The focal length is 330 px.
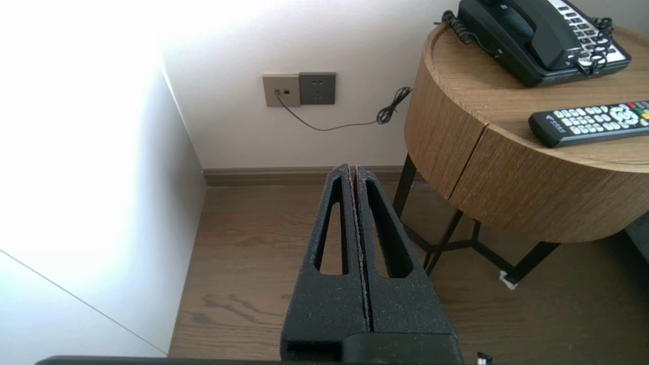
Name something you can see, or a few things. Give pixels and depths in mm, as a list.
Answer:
- wooden floor [243, 263]: 891 mm

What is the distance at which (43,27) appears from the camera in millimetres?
421

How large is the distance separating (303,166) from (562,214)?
2.362ft

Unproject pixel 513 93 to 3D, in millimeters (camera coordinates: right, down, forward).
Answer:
(254, -127, 437)

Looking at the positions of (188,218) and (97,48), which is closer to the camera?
(97,48)

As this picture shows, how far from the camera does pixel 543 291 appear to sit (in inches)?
32.35

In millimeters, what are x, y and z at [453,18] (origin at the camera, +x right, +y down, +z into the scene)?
(208, -273, 525)

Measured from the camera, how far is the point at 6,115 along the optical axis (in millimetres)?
368

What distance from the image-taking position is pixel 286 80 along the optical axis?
2.531 ft

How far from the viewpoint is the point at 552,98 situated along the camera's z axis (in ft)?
1.416

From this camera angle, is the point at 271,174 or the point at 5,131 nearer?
the point at 5,131

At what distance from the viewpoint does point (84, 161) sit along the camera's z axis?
1.624ft

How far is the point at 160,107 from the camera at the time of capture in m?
0.736

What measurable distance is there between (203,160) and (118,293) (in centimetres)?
49.3

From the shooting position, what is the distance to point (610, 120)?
375mm

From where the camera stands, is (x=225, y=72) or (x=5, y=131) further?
(x=225, y=72)

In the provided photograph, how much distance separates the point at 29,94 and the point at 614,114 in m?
0.704

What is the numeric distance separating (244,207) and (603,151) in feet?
2.821
